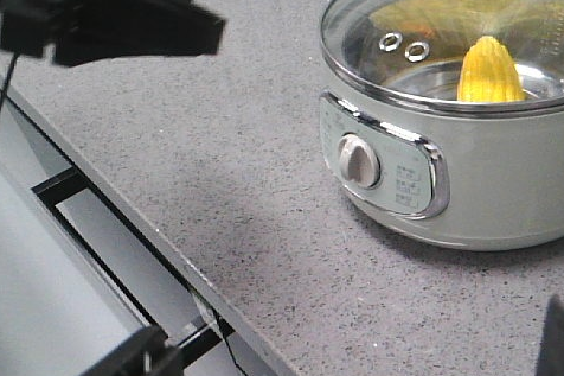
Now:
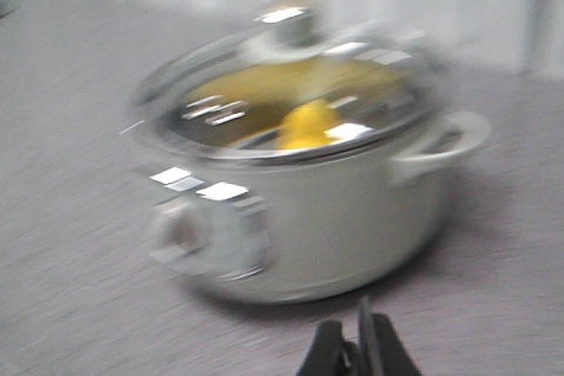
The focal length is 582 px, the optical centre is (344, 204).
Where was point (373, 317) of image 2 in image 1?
on the gripper
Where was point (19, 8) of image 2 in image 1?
out of view
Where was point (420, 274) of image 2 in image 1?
out of view
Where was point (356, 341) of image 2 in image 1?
on the gripper
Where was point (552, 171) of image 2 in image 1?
out of view
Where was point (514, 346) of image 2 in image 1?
out of view
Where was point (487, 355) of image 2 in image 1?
out of view
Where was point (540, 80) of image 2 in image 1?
out of view
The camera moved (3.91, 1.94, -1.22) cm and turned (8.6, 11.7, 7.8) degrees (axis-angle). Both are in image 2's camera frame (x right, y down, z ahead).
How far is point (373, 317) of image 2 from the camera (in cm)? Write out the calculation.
Same point in image 1: it moves with the camera, so can't triangulate
Depth ~ 11.5 cm
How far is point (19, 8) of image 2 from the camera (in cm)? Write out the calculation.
Same point in image 1: out of view, so can't triangulate
Depth ~ 117.6 cm
